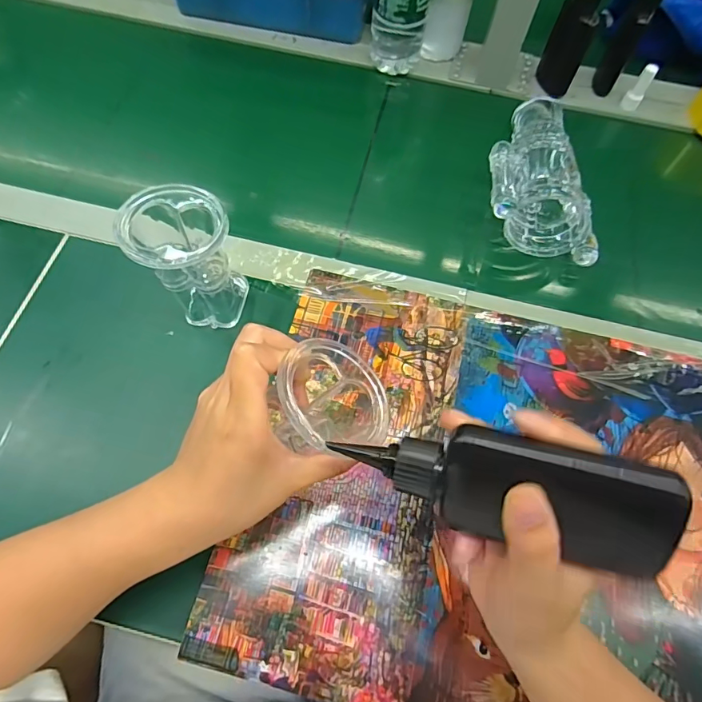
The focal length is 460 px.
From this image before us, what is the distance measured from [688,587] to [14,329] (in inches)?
23.10

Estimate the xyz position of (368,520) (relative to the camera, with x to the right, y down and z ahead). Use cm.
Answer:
(1.3, 13.1, 35.4)

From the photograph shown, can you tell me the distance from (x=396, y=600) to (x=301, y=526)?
0.086 meters

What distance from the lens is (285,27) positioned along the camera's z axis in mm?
580

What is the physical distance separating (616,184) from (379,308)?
1.542 feet

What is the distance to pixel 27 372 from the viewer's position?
15.32 inches

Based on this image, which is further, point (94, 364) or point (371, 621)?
point (94, 364)

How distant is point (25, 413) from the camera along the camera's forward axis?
0.378 metres

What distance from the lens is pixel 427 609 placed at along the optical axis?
32.9cm

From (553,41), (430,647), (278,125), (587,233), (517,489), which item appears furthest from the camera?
(278,125)

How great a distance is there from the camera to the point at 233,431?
0.238m

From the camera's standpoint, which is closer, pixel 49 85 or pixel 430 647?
pixel 430 647

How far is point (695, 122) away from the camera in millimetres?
569

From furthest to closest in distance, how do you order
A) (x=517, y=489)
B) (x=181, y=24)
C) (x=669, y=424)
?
1. (x=181, y=24)
2. (x=669, y=424)
3. (x=517, y=489)

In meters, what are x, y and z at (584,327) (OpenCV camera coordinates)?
(0.218, -0.022, 0.429)

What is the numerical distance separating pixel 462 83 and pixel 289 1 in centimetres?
23.2

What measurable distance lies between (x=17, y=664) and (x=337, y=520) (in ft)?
0.686

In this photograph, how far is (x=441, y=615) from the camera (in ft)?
1.078

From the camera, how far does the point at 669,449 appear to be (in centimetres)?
38.6

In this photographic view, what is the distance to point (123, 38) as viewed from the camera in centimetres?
69.6

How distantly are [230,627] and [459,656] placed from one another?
0.160m

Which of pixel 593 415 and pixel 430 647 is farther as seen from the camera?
pixel 593 415

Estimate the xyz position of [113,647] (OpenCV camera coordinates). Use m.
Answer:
(-0.238, 0.297, 0.460)
